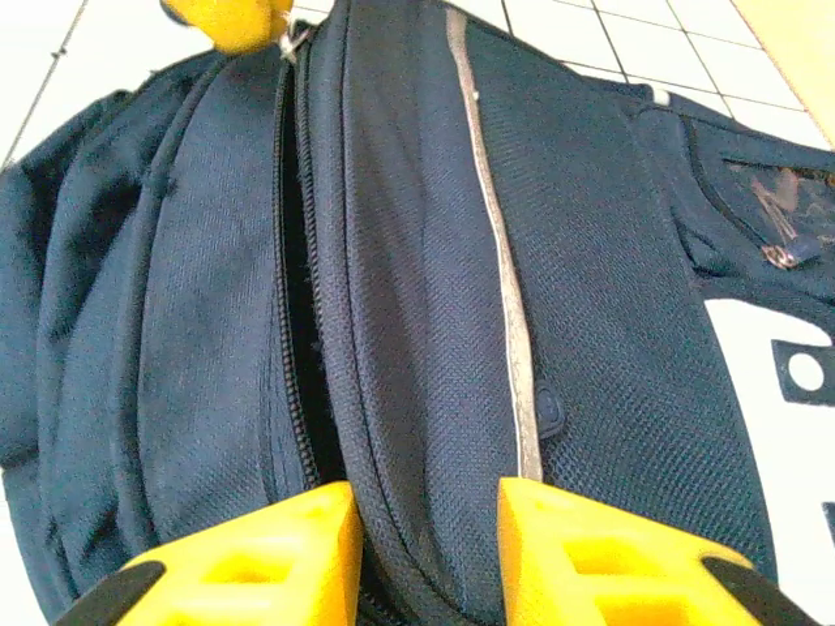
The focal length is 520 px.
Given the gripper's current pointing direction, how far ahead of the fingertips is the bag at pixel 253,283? 5.3 cm
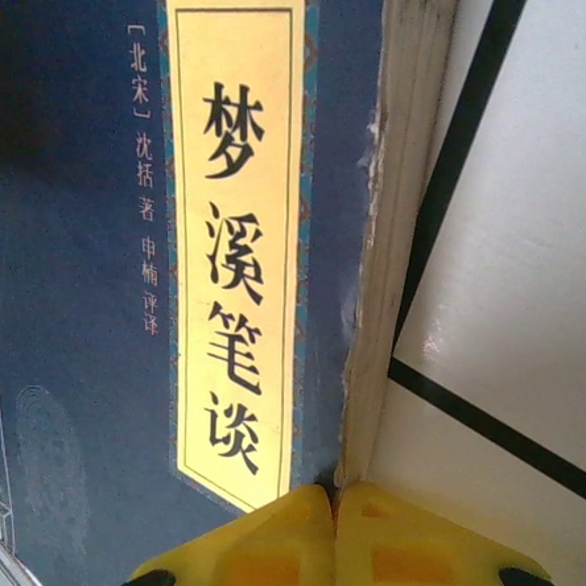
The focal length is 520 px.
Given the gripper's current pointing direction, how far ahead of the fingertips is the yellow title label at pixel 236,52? 1.4 cm
